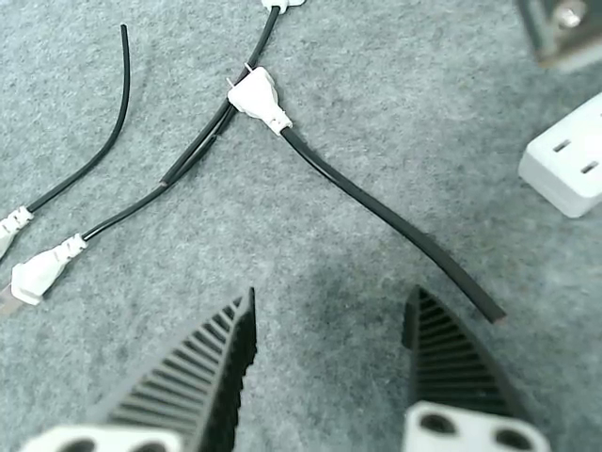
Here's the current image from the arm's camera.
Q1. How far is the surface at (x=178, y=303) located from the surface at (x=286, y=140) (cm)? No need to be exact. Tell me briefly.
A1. ~9cm

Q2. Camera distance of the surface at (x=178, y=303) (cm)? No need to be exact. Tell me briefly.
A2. 19cm or so.

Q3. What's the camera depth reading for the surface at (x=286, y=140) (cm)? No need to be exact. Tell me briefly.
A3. 20cm from the camera.

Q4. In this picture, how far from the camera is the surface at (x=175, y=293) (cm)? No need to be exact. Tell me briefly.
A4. Estimated at 19cm.

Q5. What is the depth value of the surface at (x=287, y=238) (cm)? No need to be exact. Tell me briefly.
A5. Estimated at 19cm.

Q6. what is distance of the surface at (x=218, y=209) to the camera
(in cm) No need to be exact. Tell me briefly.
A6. Looks like 21cm.

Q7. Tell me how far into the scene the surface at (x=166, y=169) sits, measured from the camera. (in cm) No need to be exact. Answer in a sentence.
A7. The camera is 23cm from the surface at (x=166, y=169).

